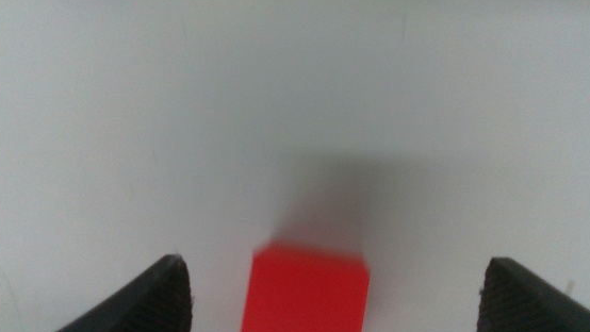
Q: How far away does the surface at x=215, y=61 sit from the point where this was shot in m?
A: About 0.255 m.
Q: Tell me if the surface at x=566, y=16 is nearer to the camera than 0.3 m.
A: Yes.
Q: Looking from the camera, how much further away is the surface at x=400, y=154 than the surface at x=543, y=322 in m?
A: About 0.156 m.
